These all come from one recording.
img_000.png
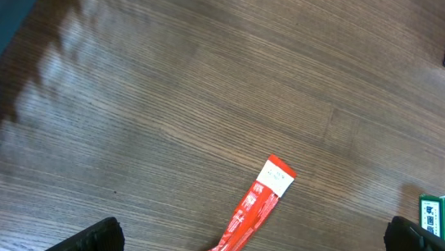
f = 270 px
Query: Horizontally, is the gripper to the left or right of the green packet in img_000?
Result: Left
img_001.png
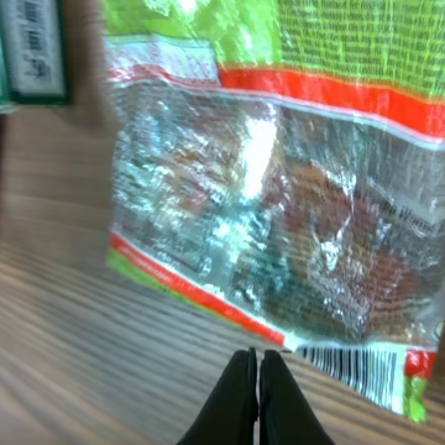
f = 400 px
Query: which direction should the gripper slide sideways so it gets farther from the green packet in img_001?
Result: Right
